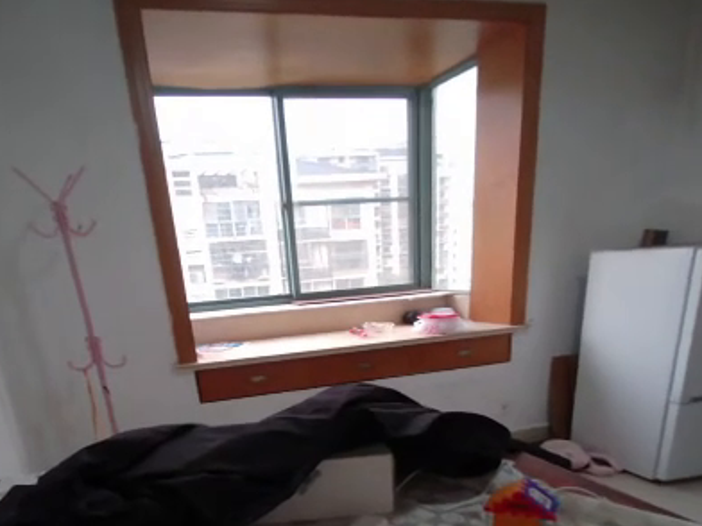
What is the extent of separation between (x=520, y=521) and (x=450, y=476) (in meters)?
0.295

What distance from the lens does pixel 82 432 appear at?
5.769 feet

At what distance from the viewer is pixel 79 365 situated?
1.727 meters

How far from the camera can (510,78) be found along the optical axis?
270.7cm

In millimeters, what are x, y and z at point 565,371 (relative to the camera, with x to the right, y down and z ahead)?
(1062, 712, 2921)

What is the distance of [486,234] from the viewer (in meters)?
2.942

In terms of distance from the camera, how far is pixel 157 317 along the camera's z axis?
197.9 centimetres

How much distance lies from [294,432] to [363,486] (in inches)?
5.51

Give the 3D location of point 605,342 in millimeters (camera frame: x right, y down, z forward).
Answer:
(1103, 477, 2653)

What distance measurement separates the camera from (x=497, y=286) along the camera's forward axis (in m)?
2.935

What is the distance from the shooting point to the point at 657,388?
245.7 centimetres

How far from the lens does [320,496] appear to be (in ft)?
2.248

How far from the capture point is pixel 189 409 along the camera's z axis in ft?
6.976

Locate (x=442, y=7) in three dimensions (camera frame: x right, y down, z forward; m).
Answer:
(0.275, -1.079, 2.424)
